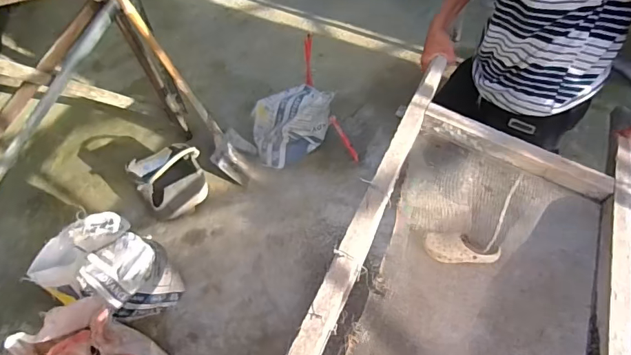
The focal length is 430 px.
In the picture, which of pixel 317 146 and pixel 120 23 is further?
pixel 317 146

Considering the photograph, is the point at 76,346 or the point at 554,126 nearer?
the point at 554,126

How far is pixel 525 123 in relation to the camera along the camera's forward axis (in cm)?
106.7

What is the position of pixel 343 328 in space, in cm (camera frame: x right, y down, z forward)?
(4.9, 26.6, 76.5)

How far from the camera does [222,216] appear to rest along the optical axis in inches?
74.47

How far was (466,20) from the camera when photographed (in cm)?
258.0

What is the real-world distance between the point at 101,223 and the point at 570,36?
4.247 feet

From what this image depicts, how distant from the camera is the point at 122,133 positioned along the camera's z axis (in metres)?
2.23

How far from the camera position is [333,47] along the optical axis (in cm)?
280.5

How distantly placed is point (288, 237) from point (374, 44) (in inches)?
60.65

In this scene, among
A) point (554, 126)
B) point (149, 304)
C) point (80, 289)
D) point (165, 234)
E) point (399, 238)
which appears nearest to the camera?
point (399, 238)

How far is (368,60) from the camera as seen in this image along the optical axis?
2701mm

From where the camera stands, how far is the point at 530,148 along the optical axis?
1012mm

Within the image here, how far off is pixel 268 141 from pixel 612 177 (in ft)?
4.55

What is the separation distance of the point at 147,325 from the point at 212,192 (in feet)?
2.05

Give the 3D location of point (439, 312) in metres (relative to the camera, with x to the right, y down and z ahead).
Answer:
(0.440, 0.482, 1.548)

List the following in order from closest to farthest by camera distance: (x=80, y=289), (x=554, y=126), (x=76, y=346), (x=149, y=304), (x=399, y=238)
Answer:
(x=399, y=238)
(x=554, y=126)
(x=76, y=346)
(x=80, y=289)
(x=149, y=304)

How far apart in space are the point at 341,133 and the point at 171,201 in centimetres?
80.0

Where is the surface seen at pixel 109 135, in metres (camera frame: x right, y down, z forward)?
(-1.063, -0.215, 2.248)

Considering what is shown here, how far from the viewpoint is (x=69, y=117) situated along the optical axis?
2.45 meters

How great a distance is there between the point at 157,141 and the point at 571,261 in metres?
1.95

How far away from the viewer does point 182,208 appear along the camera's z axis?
1812 mm

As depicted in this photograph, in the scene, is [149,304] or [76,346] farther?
[149,304]
